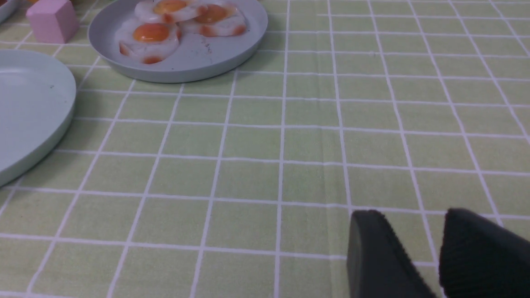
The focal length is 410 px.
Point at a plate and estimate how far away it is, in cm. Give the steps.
Location: (206, 56)
Endpoints: (90, 42), (268, 24)
Span in the image = √((268 − 90)² + (42 − 24)²) = 179 px
True span ≈ 18.2 cm
Distance from the camera = focal length × true span ÷ span in the image = 410 × 18.2 ÷ 179 = 41.7 cm
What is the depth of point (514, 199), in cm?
28.0
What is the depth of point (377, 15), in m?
0.468
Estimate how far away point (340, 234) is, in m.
0.267
